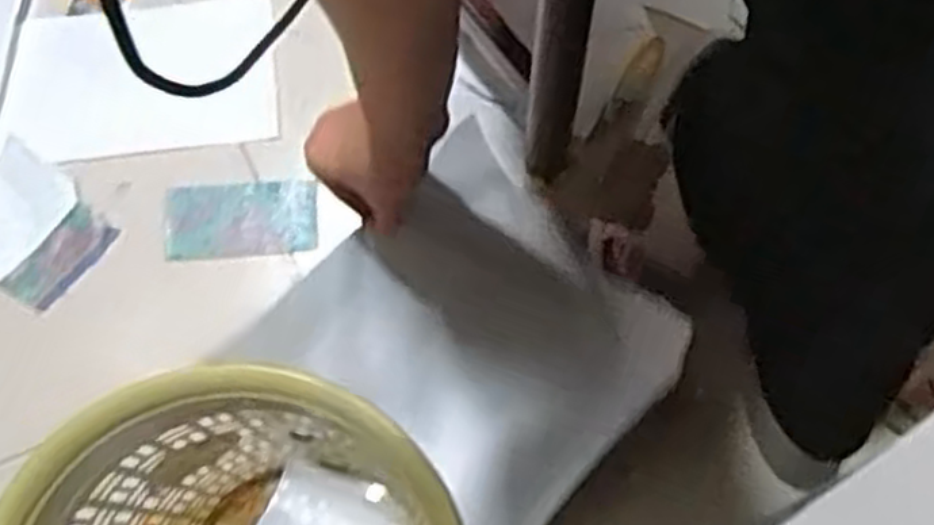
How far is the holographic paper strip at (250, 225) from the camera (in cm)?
82.4
